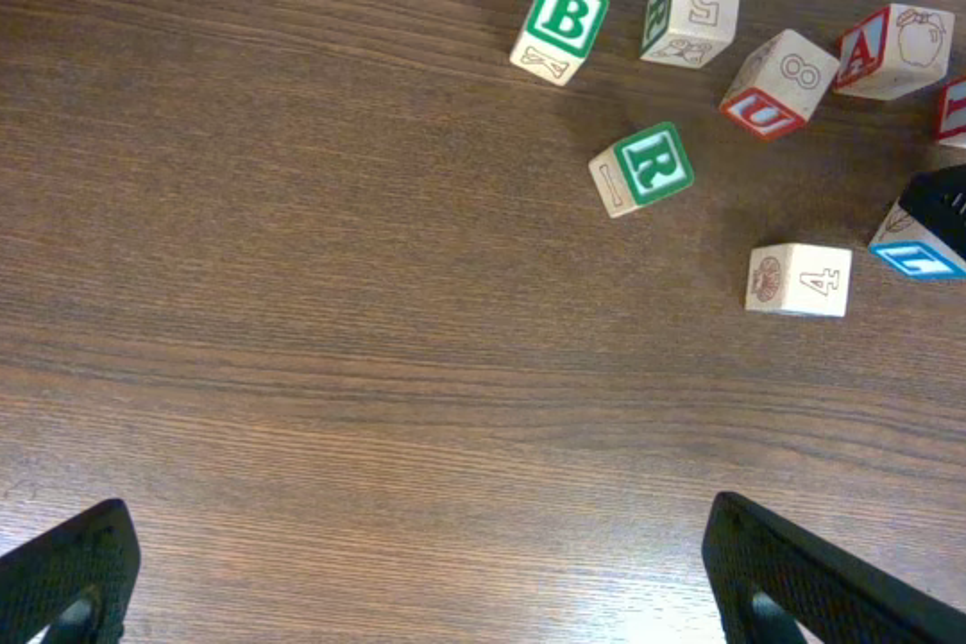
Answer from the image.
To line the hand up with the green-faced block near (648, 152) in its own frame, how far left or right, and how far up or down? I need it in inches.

To center the green-faced block near (648, 152) on the tool axis, the gripper moves 3.8 inches to the right and 1.1 inches up.

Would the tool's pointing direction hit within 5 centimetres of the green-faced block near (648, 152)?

no

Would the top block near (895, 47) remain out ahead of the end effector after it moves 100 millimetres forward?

yes

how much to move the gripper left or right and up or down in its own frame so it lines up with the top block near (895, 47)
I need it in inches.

The alignment correction needed for the top block near (895, 47) in the end effector's frame is 8.3 inches to the right and 2.8 inches up.

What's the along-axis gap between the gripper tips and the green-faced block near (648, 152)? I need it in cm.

Only counting the approach direction, the green-faced block near (648, 152) is forward of the fingertip plane by 18.9 centimetres.

